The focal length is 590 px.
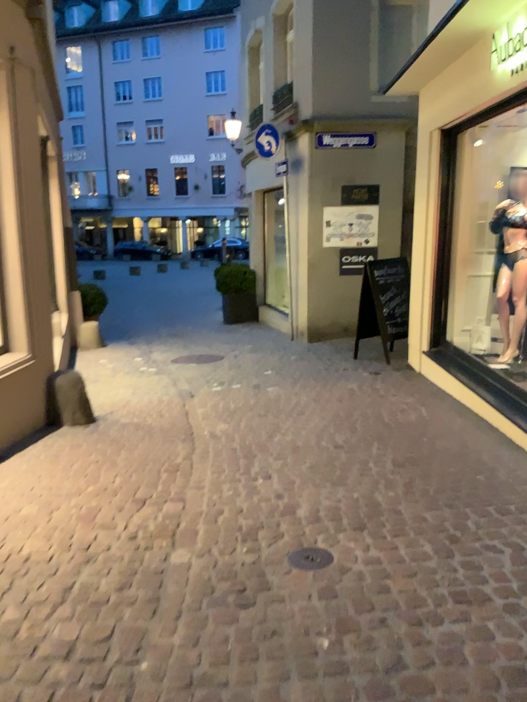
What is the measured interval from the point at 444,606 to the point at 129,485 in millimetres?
2000

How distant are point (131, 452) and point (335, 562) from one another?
1997mm

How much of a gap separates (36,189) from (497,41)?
350 centimetres

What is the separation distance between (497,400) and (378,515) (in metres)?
2.13

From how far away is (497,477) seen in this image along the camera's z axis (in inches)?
136

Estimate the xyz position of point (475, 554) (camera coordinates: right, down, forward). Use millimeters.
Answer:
(942, 935, 2604)

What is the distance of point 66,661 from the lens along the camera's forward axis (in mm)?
1976

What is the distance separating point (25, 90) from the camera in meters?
4.43

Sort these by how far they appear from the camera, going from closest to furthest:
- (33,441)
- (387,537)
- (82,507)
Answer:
(387,537) → (82,507) → (33,441)

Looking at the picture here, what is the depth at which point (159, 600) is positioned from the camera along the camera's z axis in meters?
2.34

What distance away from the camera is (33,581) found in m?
2.47

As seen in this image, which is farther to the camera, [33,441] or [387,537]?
[33,441]

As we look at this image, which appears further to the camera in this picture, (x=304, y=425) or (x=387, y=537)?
(x=304, y=425)

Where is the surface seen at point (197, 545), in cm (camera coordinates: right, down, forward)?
(-31, 97, 281)

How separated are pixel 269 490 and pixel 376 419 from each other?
1.56 meters

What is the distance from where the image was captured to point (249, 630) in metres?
2.13

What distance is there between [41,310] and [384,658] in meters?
3.68

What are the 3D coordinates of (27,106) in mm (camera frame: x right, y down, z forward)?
(-1788, -1801, 4469)

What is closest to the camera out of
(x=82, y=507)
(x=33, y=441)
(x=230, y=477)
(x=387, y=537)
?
(x=387, y=537)

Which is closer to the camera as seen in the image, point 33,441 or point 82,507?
point 82,507

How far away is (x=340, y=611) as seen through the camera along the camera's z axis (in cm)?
223

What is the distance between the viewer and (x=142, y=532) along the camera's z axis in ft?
9.66

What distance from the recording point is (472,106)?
455cm
